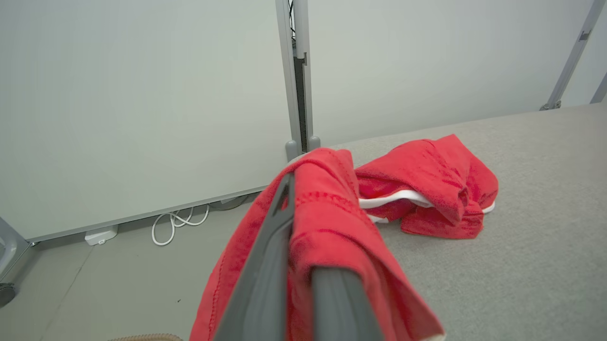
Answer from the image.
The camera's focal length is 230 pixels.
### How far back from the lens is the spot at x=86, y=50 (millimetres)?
It's 496 millimetres away.

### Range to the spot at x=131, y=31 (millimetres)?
Roughly 501 millimetres.

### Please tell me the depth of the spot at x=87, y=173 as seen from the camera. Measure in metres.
Around 0.647 metres.

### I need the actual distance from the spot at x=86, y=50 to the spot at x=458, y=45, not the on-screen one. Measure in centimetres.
101.0 centimetres

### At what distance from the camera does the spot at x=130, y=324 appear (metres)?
Somewhere near 0.555 metres.

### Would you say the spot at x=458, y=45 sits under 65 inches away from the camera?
Yes.

